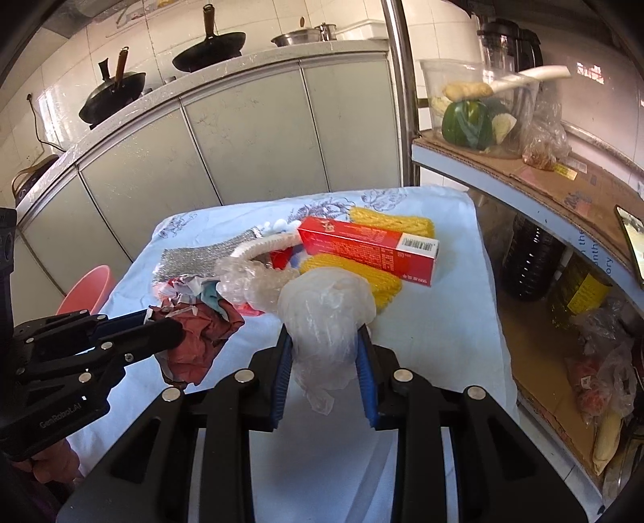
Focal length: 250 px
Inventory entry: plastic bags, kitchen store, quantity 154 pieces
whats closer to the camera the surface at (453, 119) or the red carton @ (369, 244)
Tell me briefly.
The red carton @ (369, 244) is nearer.
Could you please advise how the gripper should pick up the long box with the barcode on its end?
It would be best to grip it gently across its narrow sides, so that the box isn't crushed.
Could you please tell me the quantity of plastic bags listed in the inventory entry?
The inventory entry lists 154 pieces.
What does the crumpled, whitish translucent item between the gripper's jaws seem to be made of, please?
It seems to be made of thin, flexible plastic, like a bag.
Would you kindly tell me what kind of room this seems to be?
It appears to be a kitchen, with pans on a curved counter and food on a shelf.
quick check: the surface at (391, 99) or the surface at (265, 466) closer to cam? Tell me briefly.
The surface at (265, 466) is nearer the lens.
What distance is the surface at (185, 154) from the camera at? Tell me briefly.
It's about 61.1 cm away.
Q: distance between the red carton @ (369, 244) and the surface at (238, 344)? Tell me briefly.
Best guess: 14.6 cm.
